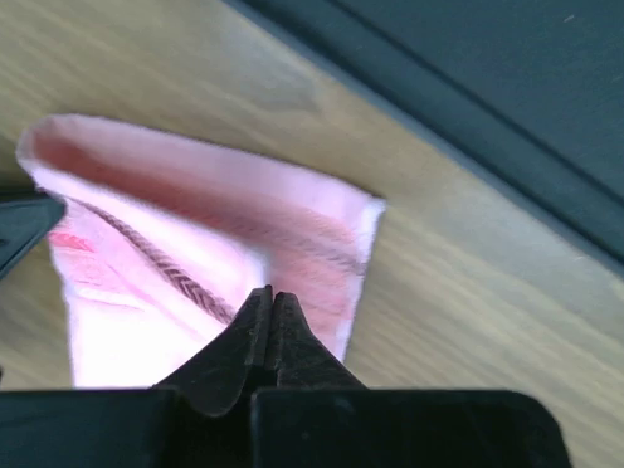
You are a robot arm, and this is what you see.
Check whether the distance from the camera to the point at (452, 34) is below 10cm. No.
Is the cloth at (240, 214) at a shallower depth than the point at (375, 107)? No.
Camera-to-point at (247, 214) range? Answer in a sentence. From the viewpoint of this photo, the point at (247, 214) is 23.0cm away.
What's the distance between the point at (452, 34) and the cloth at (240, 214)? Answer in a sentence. The vector from the point at (452, 34) to the cloth at (240, 214) has a length of 11.6cm.
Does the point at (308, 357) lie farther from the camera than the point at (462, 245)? No.
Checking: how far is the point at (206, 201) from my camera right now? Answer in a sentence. The camera's distance to the point at (206, 201) comes out to 23.3cm.
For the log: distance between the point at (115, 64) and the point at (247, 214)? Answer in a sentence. Taking depth into account, the point at (115, 64) and the point at (247, 214) are 9.0cm apart.
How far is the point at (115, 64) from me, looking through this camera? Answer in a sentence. The point at (115, 64) appears at a camera distance of 22.1cm.
